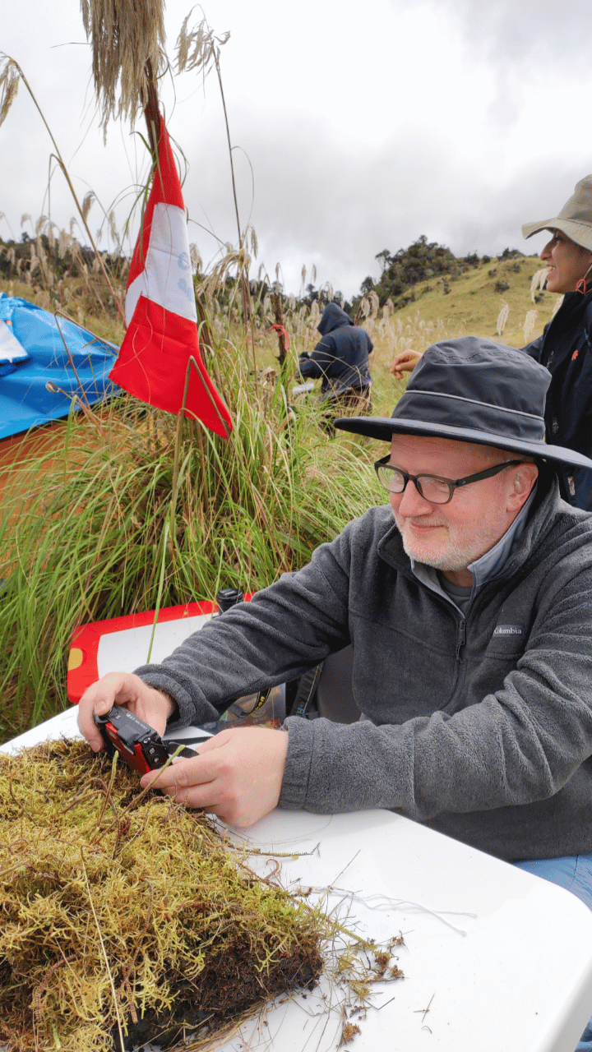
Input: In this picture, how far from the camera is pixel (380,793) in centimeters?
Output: The camera is separated from pixel (380,793) by 78.0 cm.
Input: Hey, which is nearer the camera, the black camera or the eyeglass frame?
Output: Looking at the black camera and the eyeglass frame, the camera sits closer to the black camera.
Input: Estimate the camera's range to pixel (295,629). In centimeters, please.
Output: Measured from the camera, pixel (295,629) is 110.8 cm away.
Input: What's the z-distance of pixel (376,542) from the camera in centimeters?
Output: The photo places pixel (376,542) at a depth of 110.6 cm.
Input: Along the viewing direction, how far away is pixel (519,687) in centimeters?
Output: The distance from the camera to pixel (519,687) comes out to 84.2 cm.
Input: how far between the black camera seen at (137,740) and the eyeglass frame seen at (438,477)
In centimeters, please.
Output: The Euclidean distance from the black camera seen at (137,740) to the eyeglass frame seen at (438,477) measures 48.5 cm.
